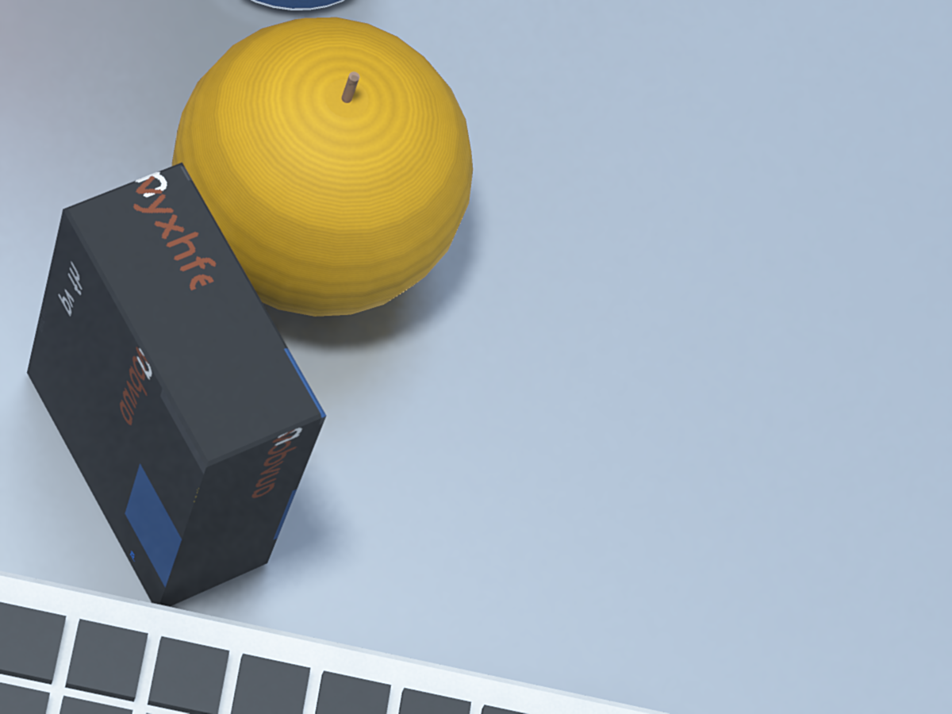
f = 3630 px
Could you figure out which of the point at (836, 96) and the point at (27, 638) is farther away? point at (836, 96)
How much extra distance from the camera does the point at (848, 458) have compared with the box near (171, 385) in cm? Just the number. 12.4
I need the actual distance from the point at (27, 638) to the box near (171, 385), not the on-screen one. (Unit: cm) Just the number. 7.9
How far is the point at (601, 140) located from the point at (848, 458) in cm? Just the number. 10.4
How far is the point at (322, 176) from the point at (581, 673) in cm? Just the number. 13.5
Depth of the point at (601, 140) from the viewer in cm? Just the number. 93.0
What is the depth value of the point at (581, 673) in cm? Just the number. 86.4
